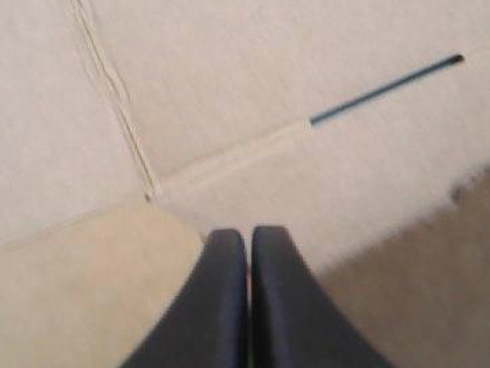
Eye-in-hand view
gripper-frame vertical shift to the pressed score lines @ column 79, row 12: up by 15 millimeters
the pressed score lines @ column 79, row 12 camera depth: 246 millimeters
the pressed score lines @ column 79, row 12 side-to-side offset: left by 60 millimeters
